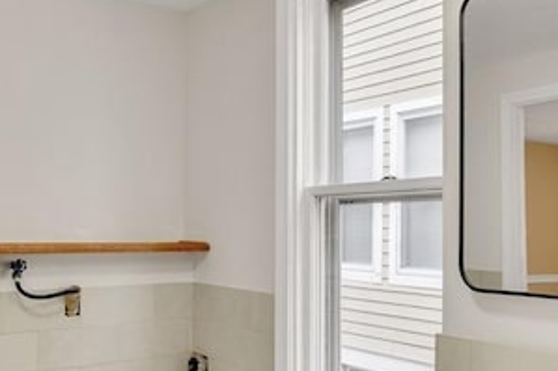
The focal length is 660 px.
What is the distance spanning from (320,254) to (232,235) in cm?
47

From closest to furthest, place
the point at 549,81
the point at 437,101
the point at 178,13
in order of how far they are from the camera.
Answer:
1. the point at 549,81
2. the point at 437,101
3. the point at 178,13

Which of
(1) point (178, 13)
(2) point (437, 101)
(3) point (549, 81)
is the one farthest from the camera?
(1) point (178, 13)

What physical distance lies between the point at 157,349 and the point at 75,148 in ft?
2.99

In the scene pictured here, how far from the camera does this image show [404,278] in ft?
7.05

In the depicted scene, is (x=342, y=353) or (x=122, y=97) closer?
(x=342, y=353)

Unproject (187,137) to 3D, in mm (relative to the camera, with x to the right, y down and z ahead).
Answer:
(-408, -216, 3033)

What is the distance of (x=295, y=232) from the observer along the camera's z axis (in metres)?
2.37

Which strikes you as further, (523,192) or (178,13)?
(178,13)

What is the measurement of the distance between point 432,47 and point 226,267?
1239mm

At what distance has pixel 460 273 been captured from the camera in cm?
157

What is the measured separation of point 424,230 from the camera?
6.82 feet

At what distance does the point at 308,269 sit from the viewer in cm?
237

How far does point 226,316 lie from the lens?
2.71 meters

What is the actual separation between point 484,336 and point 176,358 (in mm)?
1704

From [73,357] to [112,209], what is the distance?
62 cm

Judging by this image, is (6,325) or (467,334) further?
(6,325)

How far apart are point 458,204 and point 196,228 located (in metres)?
1.55

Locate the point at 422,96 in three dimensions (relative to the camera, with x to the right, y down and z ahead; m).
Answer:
(0.46, -0.28, 2.09)

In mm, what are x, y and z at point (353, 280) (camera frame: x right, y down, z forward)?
(269, 341, 2327)

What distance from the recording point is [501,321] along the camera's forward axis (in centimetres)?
148

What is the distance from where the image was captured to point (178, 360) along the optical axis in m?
2.88

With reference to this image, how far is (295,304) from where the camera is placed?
2.36 meters
